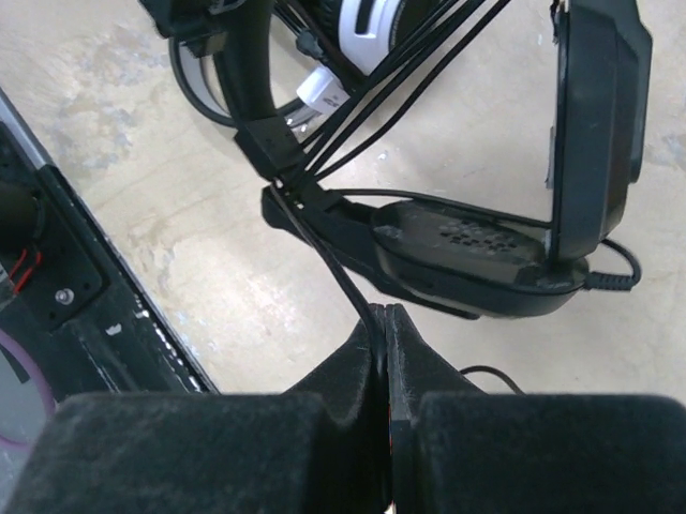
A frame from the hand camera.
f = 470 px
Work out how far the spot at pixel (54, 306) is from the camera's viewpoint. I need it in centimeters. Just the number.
42.2
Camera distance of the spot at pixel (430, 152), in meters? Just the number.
0.363
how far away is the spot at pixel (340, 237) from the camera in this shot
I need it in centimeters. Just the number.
20.7
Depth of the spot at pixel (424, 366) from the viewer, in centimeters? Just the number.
9.0
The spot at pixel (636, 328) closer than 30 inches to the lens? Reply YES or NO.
YES
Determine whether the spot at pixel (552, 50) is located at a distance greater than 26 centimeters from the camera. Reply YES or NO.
YES
